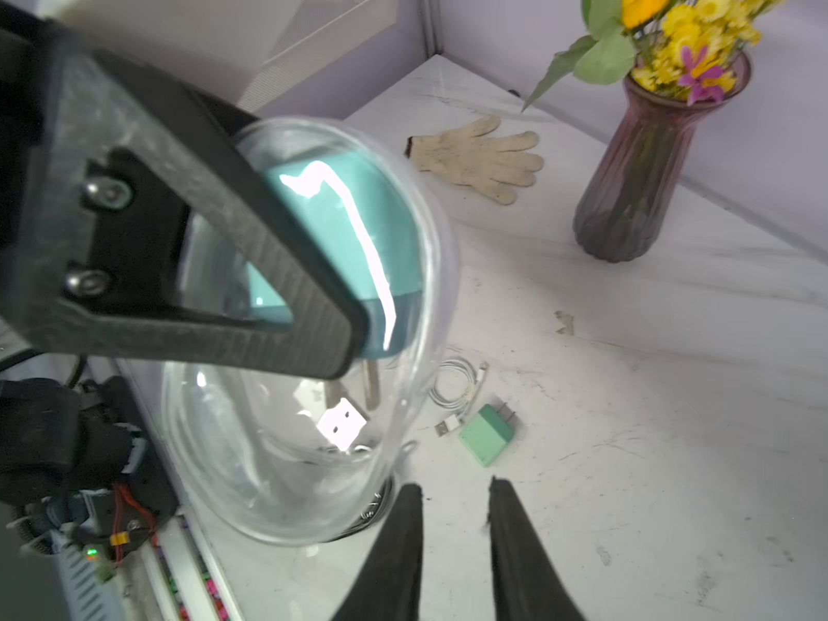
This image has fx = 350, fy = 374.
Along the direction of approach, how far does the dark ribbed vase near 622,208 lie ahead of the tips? 33.8 centimetres
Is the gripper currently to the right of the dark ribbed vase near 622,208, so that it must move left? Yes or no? no
